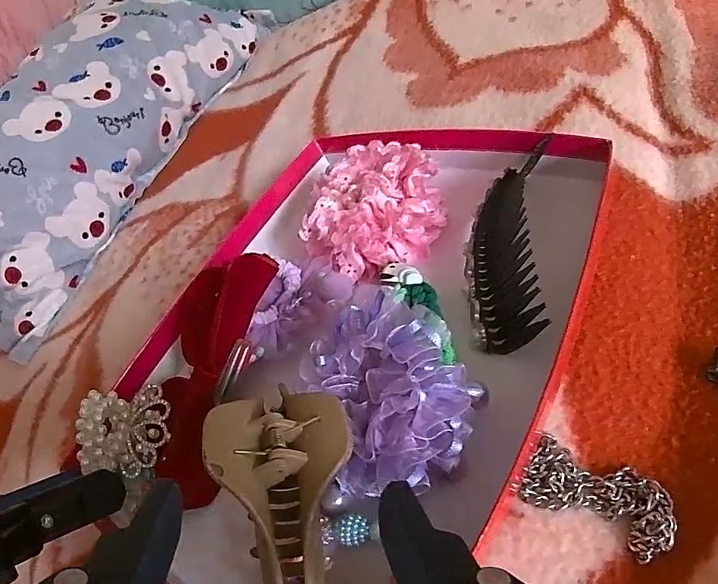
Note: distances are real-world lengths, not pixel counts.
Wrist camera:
- Euclidean the spot at (406, 431)–the spot at (353, 75): 38.8 centimeters
- camera range to the spot at (395, 187): 25.0 centimeters
- estimated 3D distance, the spot at (395, 187) to the spot at (440, 176): 4.9 centimeters
- the spot at (406, 431) distance from viewpoint: 15.1 centimeters
- less depth (the spot at (665, 391) vs the spot at (110, 207)): the spot at (665, 391)
- depth to the spot at (353, 75): 43.6 centimeters
- farther item, the spot at (440, 176) vs the spot at (552, 551): the spot at (440, 176)
